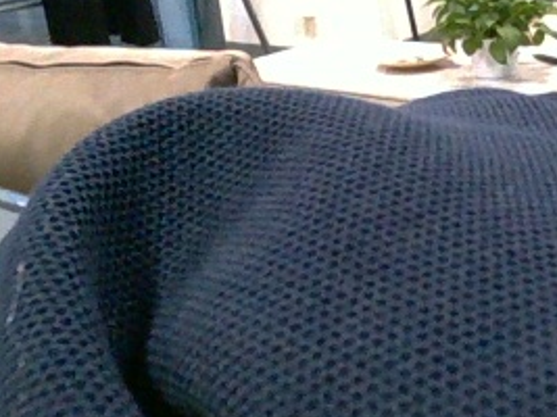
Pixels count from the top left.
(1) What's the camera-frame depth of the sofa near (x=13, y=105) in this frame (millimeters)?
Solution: 870 millimeters, roughly.
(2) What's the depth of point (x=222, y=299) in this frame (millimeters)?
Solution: 65 millimeters, roughly.
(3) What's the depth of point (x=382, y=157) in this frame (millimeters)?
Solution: 68 millimeters, roughly.
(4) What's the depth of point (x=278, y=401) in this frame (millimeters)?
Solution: 59 millimeters, roughly.
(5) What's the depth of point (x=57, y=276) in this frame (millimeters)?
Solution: 69 millimeters, roughly.
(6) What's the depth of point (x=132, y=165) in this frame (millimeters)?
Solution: 72 millimeters, roughly.
